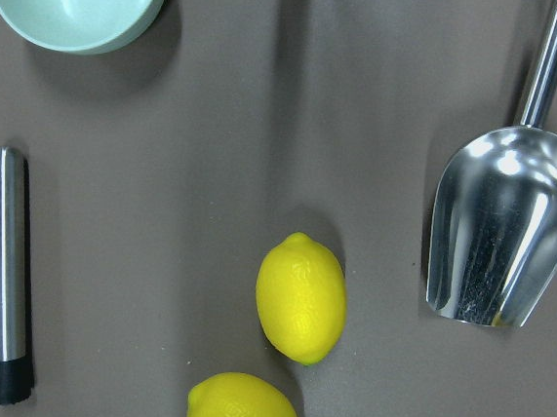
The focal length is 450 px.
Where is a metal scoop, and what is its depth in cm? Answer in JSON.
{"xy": [508, 208], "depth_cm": 31.0}
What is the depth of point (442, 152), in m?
0.34
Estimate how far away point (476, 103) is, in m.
0.34
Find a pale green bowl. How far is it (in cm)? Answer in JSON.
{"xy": [79, 14], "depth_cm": 36.8}
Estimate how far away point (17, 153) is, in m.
0.37
